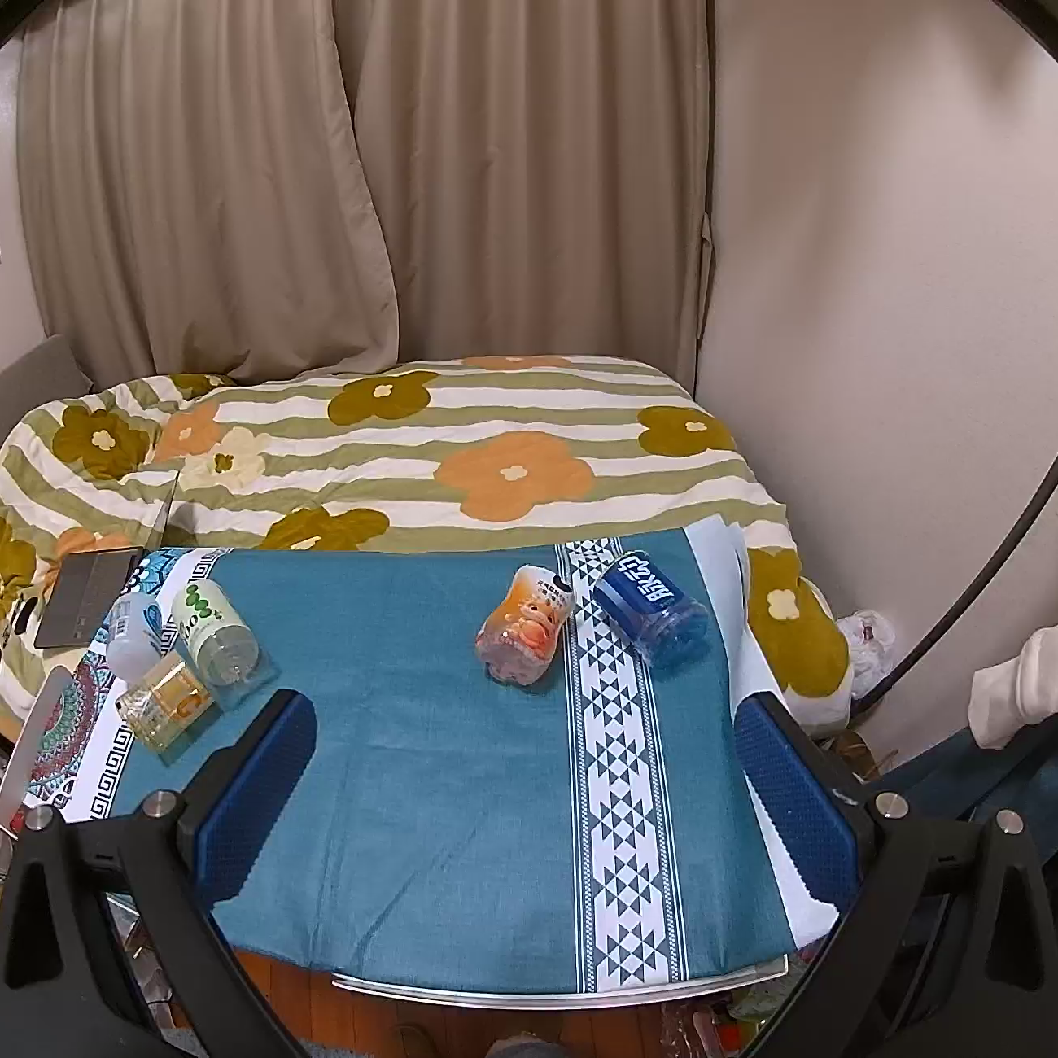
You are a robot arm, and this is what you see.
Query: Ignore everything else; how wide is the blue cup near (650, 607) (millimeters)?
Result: I'd put it at 60mm.
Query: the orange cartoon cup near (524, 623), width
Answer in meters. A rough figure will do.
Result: It's about 0.05m across.
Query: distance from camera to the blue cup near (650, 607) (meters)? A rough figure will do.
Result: Approximately 0.38m.
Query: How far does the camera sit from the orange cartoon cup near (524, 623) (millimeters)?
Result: 373mm, roughly.
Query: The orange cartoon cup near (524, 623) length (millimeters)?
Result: 97mm end to end.
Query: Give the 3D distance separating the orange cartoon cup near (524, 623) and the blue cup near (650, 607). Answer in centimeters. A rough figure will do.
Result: Somewhere around 10cm.
